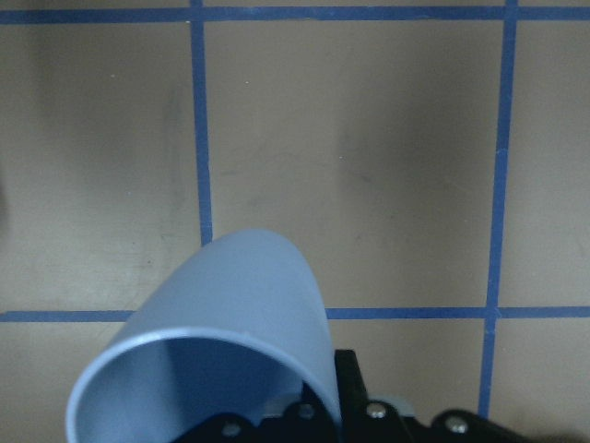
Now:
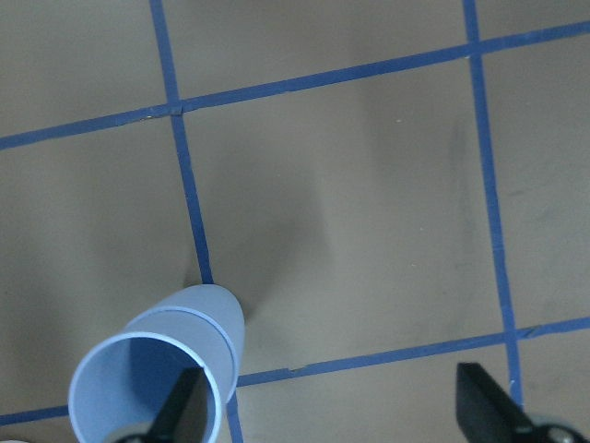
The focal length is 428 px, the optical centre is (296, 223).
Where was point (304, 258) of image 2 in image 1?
[7, 204]
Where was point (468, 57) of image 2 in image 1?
[189, 22]
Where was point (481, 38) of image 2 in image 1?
[205, 4]
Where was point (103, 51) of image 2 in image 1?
out of view
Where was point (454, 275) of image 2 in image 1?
[159, 245]
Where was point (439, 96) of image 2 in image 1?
[156, 58]
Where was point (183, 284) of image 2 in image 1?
out of view
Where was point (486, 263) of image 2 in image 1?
[192, 239]
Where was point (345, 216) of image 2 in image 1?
[51, 167]
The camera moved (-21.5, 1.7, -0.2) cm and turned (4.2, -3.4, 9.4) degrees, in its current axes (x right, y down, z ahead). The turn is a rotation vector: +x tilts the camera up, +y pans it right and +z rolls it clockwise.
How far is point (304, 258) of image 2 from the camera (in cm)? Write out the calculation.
In image 1: (7, 204)
Lens distortion: small
Without the rotation = (7, 204) rotated by (-4.2, 3.4, -9.4) degrees = (45, 279)
Parallax in x = 45 - 304 = -259 px
Pixels from centre = 45 - 296 = -251 px
Depth = (focal length * move right - pixels from centre * move ahead) / parallax = (428 * (-21.5) - (-251) * (-0.2)) / (-259) = (-9202 - 50.2) / (-259) = -9252.2 / (-259) = 35.7 cm
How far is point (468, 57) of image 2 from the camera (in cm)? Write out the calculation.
In image 1: (189, 22)
Lens distortion: small
Without the rotation = (189, 22) rotated by (-4.2, 3.4, -9.4) degrees = (191, 79)
Parallax in x = 191 - 468 = -277 px
Pixels from centre = 191 - 296 = -105 px
Depth = (focal length * move right - pixels from centre * move ahead) / parallax = (428 * (-21.5) - (-105) * (-0.2)) / (-277) = (-9202 - 21) / (-277) = -9223 / (-277) = 33.3 cm
